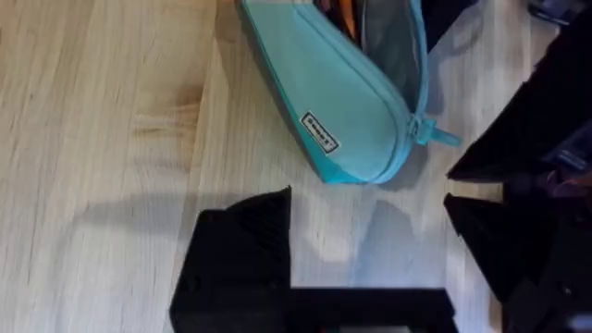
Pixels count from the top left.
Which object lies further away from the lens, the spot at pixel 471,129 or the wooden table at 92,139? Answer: spot at pixel 471,129
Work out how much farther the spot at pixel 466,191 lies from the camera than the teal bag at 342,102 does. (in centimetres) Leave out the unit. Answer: 9.0
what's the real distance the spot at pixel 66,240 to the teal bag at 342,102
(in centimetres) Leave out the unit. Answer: 21.9
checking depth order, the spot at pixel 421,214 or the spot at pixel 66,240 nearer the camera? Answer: spot at pixel 66,240
